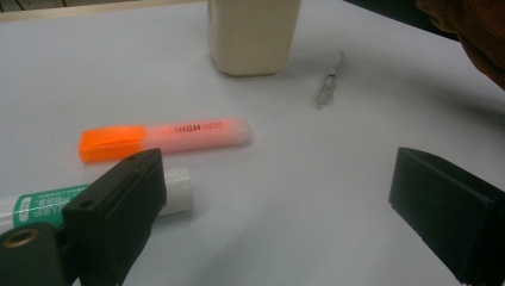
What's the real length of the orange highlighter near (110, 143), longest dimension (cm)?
It's about 12.1 centimetres long.

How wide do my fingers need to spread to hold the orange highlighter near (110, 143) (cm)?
Around 2.0 centimetres, I'd say.

